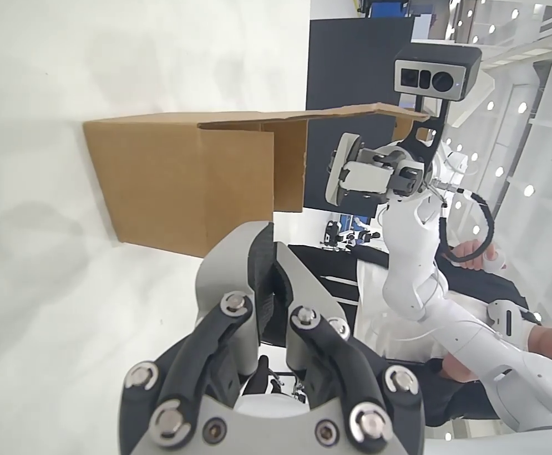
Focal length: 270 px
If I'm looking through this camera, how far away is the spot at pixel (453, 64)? It's 21.8 cm away.
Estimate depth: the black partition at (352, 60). That's 99.8 cm.
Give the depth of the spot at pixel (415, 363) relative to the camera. It's roughly 72.5 cm from the lens.
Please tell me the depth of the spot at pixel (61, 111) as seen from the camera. Looks like 14.4 cm.
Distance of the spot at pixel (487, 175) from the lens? It's 668.4 cm away.
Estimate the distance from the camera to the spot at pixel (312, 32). I'd estimate 101.0 cm.
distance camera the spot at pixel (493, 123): The spot at pixel (493, 123) sits about 647.9 cm away.
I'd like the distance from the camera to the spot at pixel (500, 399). 44.9 cm, roughly.
